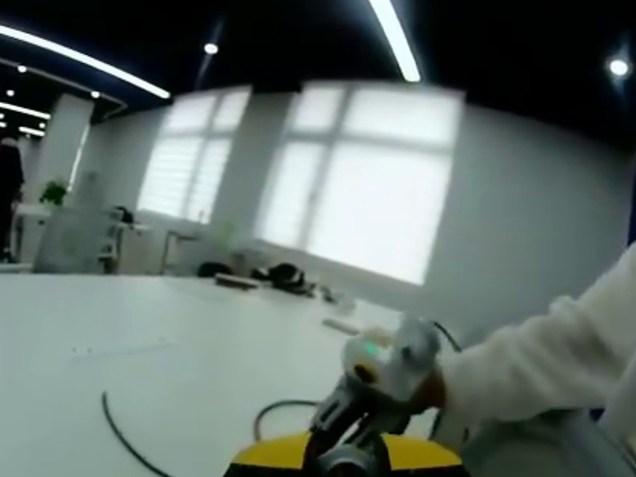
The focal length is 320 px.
(1) is point (612,205) further away than 100 cm from cam
Answer yes or no.
Solution: yes
(2) From the camera, how far is point (428,133)?
Solution: 259 cm
(3) In this picture, how far from the camera is point (271,150)?
Solution: 323 cm
(4) Taking 420 cm as the threshold, is point (315,118) beyond it from the camera? Answer yes or no.
Solution: no
(5) Using depth, how far is point (248,321) from point (130,115)?
Solution: 529 cm
(6) Depth check: which is nearer the camera, point (375,149) or point (248,321)?
Solution: point (248,321)
